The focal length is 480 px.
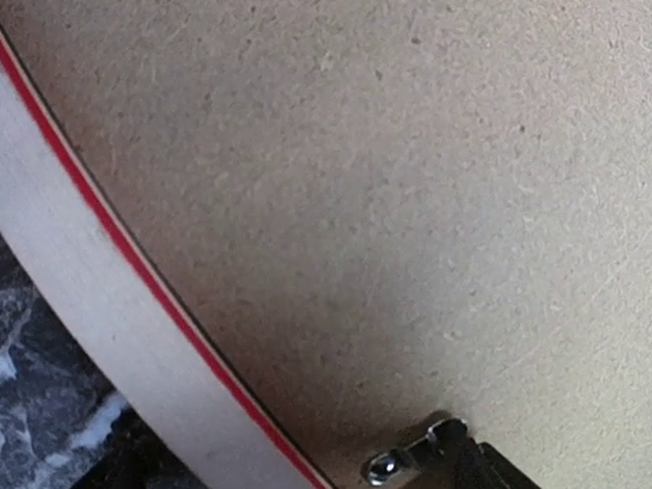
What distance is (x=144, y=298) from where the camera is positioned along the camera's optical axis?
0.237 ft

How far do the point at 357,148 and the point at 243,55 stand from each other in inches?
1.02

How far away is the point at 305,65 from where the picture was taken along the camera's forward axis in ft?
0.263

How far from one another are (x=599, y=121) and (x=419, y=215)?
49mm

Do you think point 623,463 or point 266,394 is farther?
point 623,463

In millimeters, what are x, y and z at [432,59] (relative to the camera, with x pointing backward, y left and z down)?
(-84, -20, -34)

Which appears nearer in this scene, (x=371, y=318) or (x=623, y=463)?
(x=371, y=318)

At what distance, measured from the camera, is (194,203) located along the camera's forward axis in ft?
0.266

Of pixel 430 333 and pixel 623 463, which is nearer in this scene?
pixel 430 333

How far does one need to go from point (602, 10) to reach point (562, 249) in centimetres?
5.6

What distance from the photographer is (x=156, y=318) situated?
73 millimetres

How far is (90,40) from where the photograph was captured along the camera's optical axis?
0.235ft

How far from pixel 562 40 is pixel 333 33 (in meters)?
0.051

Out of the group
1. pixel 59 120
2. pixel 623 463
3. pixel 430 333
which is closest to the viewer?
pixel 59 120

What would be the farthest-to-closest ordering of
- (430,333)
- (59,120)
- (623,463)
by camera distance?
(623,463) > (430,333) > (59,120)

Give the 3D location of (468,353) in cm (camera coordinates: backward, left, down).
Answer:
(-9.7, -3.0, 2.3)

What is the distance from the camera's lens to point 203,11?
7.5cm

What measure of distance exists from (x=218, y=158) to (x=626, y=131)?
91 millimetres

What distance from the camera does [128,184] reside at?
0.255 ft

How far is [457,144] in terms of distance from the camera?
8.8cm

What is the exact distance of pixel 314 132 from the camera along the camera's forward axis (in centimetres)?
8.3

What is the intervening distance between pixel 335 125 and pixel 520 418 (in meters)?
0.079

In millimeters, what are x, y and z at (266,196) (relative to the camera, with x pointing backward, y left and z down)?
(-83, 10, -8)
